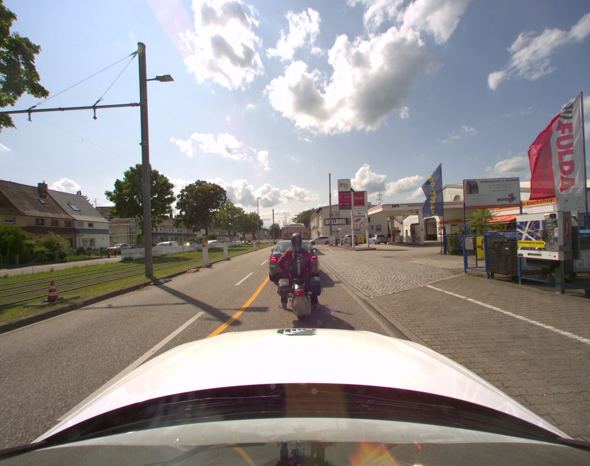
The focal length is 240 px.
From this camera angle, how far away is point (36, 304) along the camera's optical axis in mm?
5770

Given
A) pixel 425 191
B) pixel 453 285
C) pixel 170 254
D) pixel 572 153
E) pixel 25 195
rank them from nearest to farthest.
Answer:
1. pixel 453 285
2. pixel 572 153
3. pixel 425 191
4. pixel 170 254
5. pixel 25 195

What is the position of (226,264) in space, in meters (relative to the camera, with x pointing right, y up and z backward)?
(-4.42, -2.01, -15.46)

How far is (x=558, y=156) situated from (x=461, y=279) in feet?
20.7

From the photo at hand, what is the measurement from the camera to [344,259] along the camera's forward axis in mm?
15243

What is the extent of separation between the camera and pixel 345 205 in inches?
1012

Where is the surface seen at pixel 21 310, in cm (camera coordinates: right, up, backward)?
(-631, -177, -546)

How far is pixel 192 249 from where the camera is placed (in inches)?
1359

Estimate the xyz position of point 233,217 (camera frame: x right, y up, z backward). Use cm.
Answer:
(-1475, 366, -5752)

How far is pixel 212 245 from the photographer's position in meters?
43.0

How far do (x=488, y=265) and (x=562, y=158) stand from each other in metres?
5.31

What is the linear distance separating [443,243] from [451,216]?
22370mm

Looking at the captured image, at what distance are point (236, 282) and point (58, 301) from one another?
460 centimetres

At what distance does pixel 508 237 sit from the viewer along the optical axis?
6609mm

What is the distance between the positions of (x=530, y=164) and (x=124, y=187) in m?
29.6

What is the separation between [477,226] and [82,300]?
20681mm

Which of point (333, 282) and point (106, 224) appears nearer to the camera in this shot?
point (333, 282)

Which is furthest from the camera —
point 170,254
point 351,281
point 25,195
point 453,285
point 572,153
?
point 25,195

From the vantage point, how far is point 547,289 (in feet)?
19.4

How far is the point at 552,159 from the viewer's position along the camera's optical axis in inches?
347

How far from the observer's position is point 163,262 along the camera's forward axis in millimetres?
19371

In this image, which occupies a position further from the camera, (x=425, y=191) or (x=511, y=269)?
(x=425, y=191)

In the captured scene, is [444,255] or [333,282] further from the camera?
[444,255]
